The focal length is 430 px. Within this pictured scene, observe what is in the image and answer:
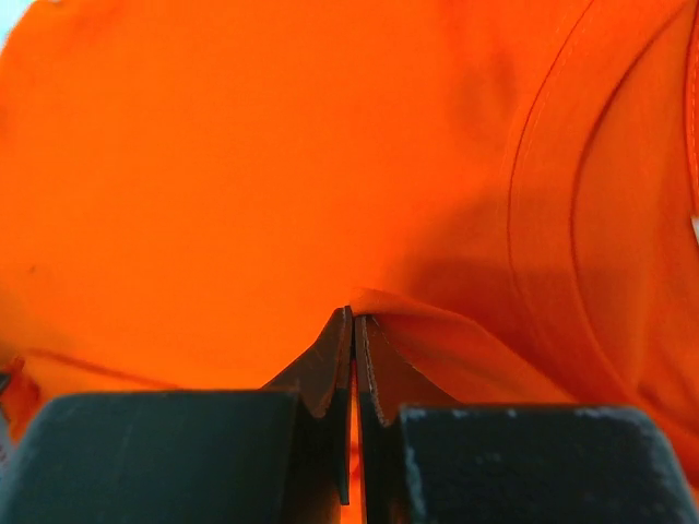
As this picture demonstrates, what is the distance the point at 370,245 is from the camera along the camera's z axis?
0.177m

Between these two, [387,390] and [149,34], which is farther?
[149,34]

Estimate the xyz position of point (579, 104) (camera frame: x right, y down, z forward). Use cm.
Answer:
(6.3, -4.7, 12.2)

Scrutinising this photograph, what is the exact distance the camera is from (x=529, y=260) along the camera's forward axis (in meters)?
0.146

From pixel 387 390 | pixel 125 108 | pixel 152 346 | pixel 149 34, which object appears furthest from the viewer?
pixel 152 346

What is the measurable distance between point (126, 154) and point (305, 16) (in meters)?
0.129

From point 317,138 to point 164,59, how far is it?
0.085 meters

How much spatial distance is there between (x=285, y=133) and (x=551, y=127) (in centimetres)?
10.1

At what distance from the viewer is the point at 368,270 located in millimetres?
182

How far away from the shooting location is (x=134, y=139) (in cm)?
21.7

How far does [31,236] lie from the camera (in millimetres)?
298

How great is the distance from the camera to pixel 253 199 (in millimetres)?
197

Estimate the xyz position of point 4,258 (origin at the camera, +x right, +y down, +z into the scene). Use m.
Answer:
(-0.272, -0.008, 0.327)

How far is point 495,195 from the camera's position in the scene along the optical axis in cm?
14.4

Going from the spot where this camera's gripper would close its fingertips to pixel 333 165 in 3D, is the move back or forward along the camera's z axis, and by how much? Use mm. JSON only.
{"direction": "forward", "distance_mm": 22}

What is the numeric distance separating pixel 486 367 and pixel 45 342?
36.2 cm

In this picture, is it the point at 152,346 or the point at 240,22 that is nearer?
the point at 240,22

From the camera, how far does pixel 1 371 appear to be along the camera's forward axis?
1.280 ft

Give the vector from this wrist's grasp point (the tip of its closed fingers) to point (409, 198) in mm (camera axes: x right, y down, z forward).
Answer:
(20, -44, 12)

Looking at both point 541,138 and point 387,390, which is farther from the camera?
point 541,138

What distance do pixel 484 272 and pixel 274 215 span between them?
0.313ft

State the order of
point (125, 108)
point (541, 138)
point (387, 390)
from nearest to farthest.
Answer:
point (387, 390), point (541, 138), point (125, 108)

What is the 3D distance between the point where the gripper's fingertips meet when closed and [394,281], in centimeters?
3.4

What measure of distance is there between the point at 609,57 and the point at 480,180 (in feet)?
0.162

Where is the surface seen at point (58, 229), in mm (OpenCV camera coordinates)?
(-198, -26, 280)

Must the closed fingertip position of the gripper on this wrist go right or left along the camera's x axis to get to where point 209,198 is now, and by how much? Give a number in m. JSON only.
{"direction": "left", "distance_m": 0.071}

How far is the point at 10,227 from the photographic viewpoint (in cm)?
30.6
